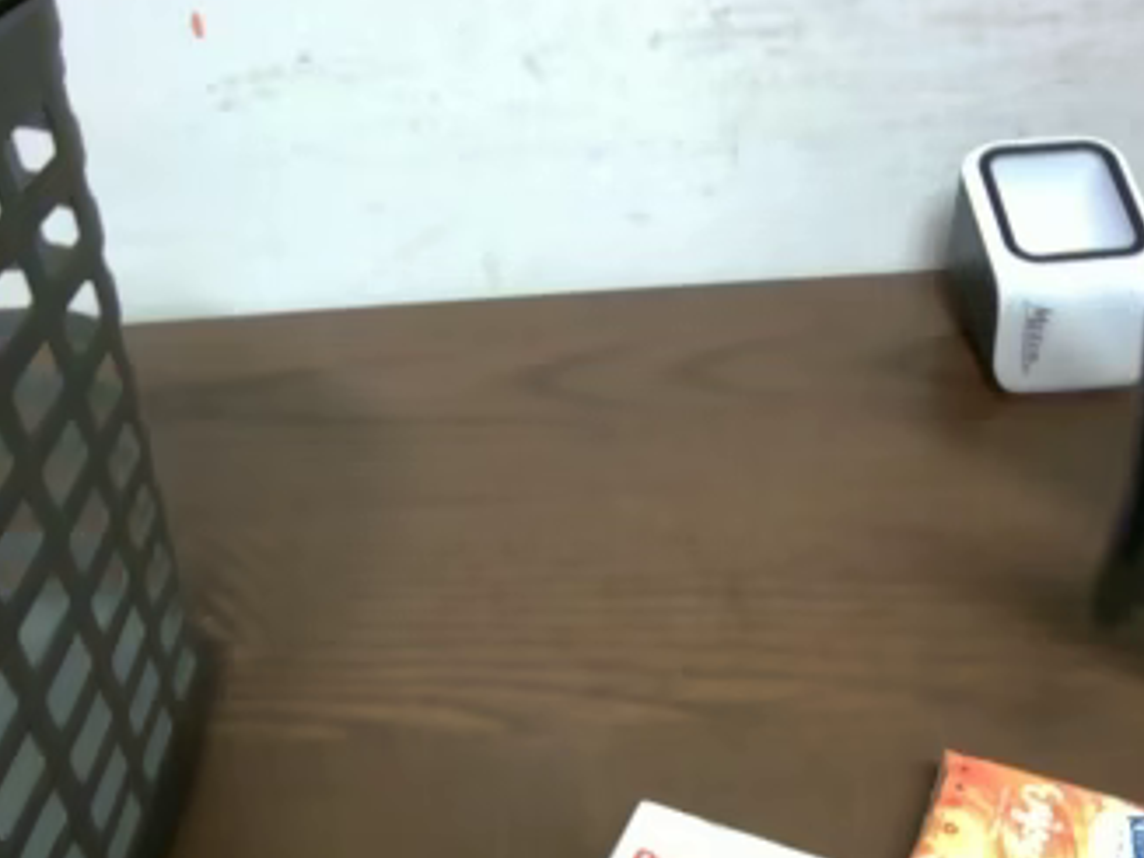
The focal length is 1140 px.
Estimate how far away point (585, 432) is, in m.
0.571
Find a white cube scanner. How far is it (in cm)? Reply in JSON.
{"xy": [1054, 257], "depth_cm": 54.1}
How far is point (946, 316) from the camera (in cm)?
62.7
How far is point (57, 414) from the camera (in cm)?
29.0
